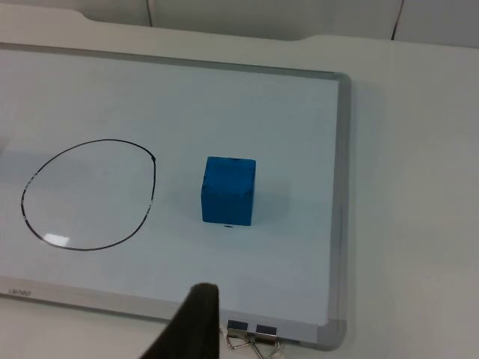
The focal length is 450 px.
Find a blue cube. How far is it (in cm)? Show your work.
Location: (228, 189)
Opposite edges: (225, 223), (230, 158)
Span in the image = √((230 - 225)² + (223 - 158)²) = 65 px
Real span ≈ 6.7 cm
Distance = focal length · real span / span in the image = 450 · 6.7 / 65 = 46.4 cm
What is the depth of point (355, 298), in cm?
41.8
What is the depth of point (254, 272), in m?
0.43
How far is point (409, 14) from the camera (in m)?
0.68
